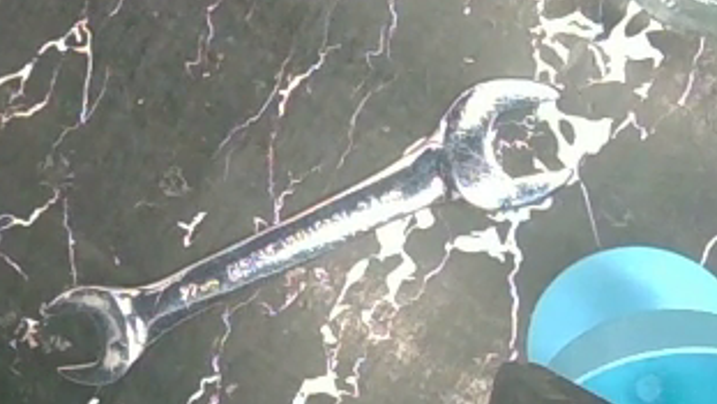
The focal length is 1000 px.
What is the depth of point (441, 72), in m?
0.367
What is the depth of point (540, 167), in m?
0.360
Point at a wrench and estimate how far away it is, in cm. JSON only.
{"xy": [450, 167], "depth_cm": 36.5}
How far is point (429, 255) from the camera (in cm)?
37.8
